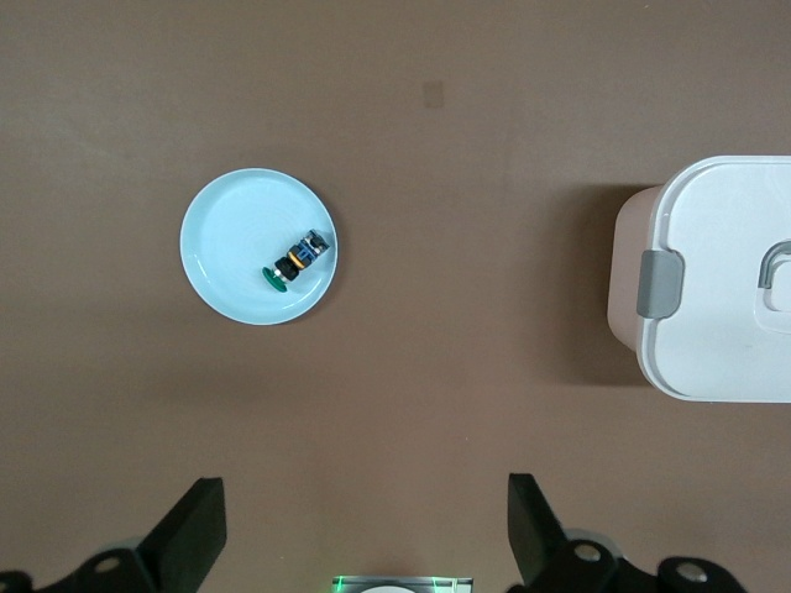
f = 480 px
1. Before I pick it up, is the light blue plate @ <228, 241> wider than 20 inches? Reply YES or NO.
NO
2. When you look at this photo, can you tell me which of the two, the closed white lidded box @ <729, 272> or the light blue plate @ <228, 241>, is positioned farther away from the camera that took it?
the light blue plate
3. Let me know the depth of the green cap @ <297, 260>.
21.8 inches
